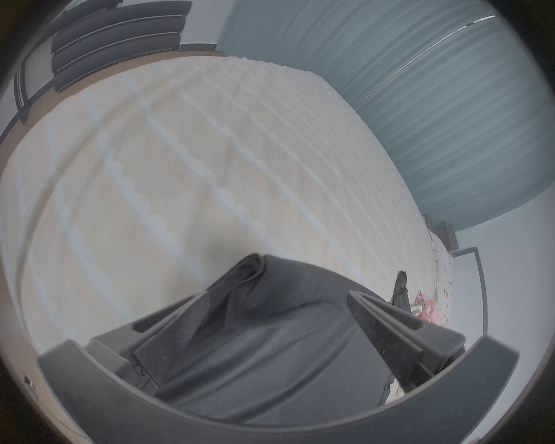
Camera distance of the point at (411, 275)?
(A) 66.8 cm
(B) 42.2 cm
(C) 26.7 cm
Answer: (B)
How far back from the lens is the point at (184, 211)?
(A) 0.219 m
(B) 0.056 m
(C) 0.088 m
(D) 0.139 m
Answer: (D)
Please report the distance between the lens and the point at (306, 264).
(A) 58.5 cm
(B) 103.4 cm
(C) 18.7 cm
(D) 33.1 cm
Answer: (C)
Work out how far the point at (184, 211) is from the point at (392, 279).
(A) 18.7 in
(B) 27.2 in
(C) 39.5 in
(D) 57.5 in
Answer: (A)
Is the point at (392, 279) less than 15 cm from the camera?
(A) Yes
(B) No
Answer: (B)
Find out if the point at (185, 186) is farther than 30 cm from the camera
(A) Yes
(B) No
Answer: (B)
